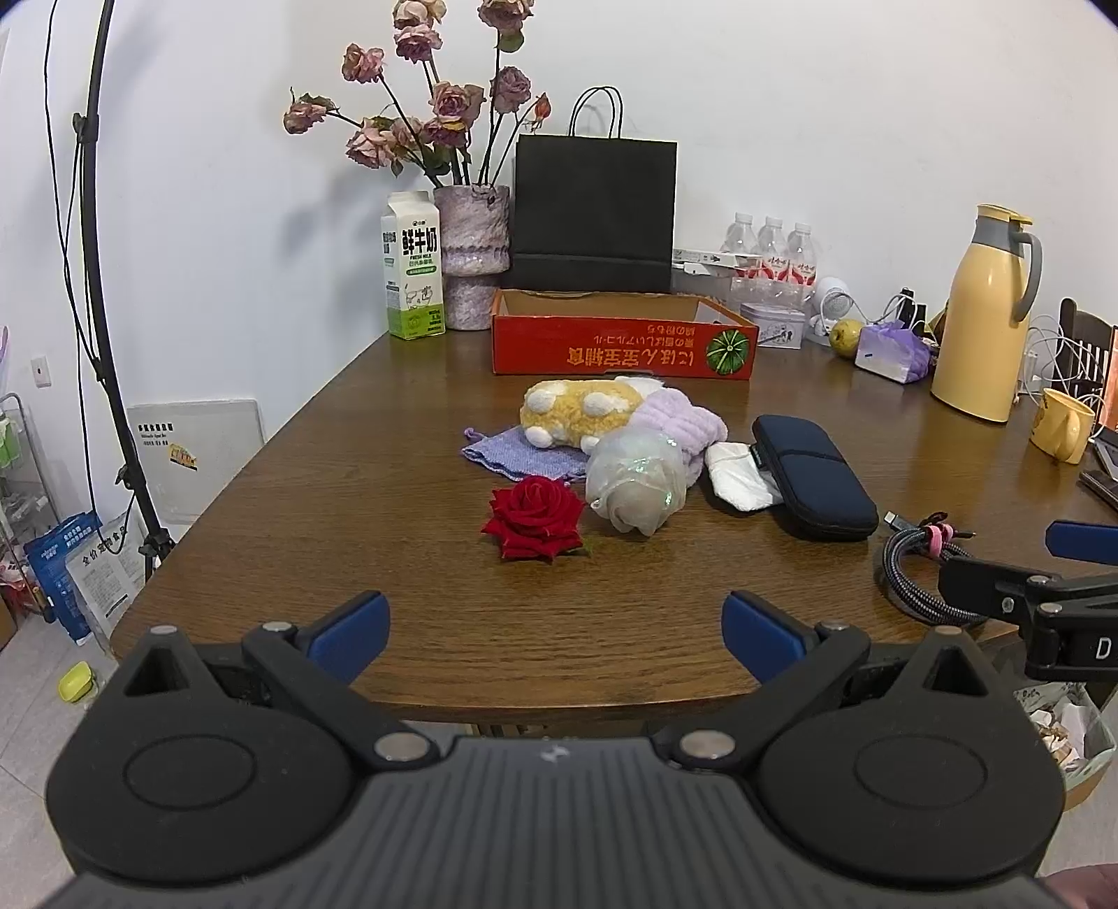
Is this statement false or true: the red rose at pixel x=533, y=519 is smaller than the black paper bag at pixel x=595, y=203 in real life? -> true
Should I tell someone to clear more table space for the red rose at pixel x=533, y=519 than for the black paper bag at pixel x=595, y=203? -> no
